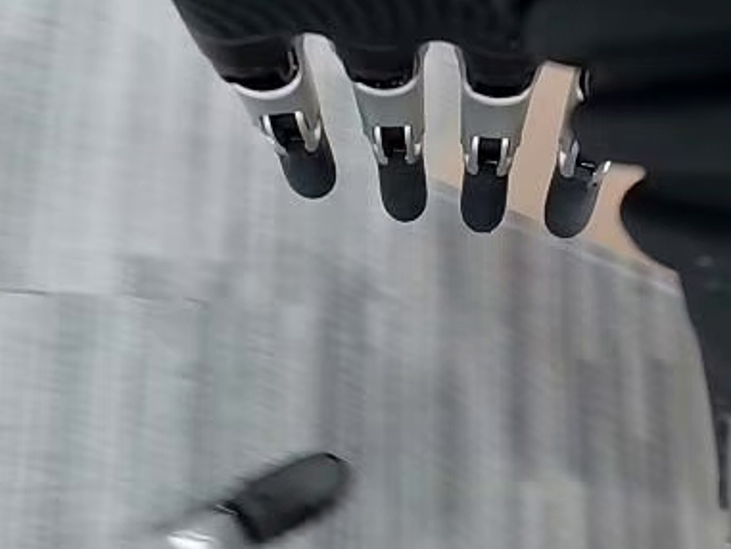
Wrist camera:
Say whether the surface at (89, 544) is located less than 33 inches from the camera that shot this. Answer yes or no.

yes

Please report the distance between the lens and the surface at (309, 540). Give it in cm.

Approximately 57.5 centimetres.

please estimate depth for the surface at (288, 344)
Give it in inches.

It's roughly 24.9 inches from the lens.

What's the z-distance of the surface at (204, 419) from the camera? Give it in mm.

It's 596 millimetres away.

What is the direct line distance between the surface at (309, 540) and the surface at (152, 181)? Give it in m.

Roughly 0.392 metres.

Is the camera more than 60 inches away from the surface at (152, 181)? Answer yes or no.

no

